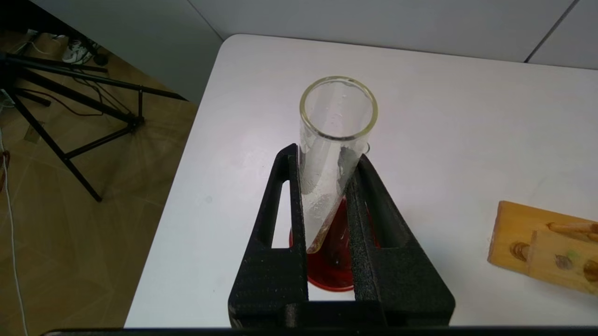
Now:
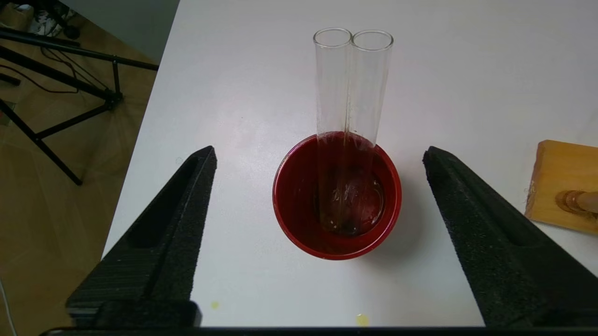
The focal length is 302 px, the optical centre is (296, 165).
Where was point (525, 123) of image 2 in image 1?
[489, 185]
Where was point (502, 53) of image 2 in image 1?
[473, 127]
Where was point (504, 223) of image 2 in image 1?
on the gripper
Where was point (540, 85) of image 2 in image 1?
[501, 155]
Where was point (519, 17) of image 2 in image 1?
[486, 99]
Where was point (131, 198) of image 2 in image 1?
[168, 228]
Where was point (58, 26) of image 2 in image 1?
[88, 54]
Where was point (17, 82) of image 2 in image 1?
[48, 103]
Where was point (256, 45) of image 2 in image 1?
[276, 106]
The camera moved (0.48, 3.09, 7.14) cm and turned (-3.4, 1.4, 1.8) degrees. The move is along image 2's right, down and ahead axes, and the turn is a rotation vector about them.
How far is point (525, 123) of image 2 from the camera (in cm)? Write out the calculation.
Match in image 1: (489, 185)
Lens distortion: small
Corrected for the turn = (489, 185) rotated by (3.4, -1.4, -1.8) degrees = (479, 161)
Shift in x = 479 - 525 = -46 px
Pixels from centre = 479 - 296 = 183 px
Depth = (focal length · move right - pixels from centre · move ahead) / shift = (302 · 0.48 - 183 · 7.14) / (-46) = (144.96 - 1306.62) / (-46) = -1161.66 / (-46) = 25.3 cm
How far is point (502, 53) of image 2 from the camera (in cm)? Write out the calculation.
Match in image 1: (473, 127)
Lens distortion: small
Corrected for the turn = (473, 127) rotated by (3.4, -1.4, -1.8) degrees = (463, 104)
Shift in y = 104 - 53 = 51 px
Pixels from centre = 104 - 165 = -61 px
Depth = (focal length · move down - pixels from centre · move ahead) / shift = (302 · 3.09 - (-61) · 7.14) / 51 = (933.18 - (-435.54)) / 51 = 1368.72 / 51 = 26.8 cm
